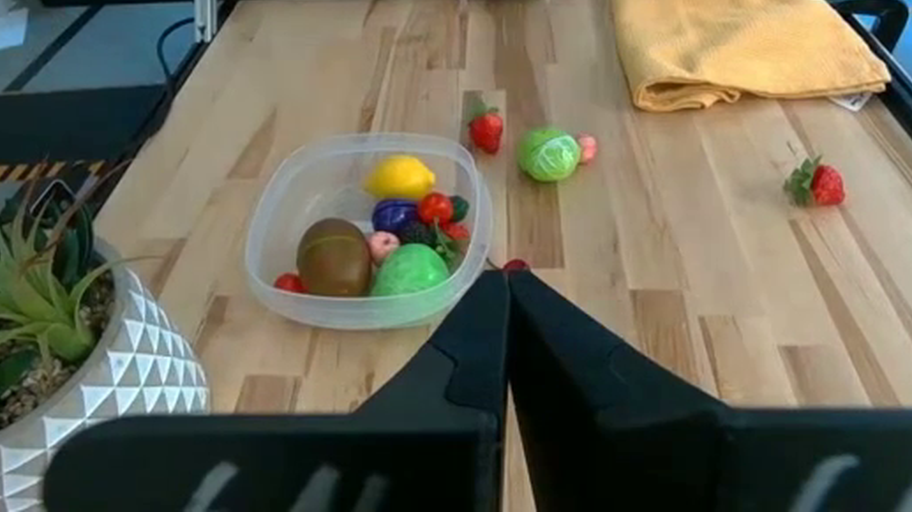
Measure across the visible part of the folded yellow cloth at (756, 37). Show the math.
Real size ≈ 24.0 cm
Endpoints: (617, 40), (860, 35)
Size in the image = √((860 − 617)² + (40 − 35)²) = 243 px
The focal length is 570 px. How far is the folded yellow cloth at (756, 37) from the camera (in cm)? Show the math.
Depth = focal length × real size ÷ size in the image = 570 × 24.0 ÷ 243 = 56.3 cm
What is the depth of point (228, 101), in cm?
59.9
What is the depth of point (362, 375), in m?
0.374
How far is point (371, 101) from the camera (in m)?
0.586
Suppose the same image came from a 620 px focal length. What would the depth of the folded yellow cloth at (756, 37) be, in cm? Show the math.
Depth = focal length × real size ÷ size in the image = 620 × 24.0 ÷ 243 = 61.2 cm
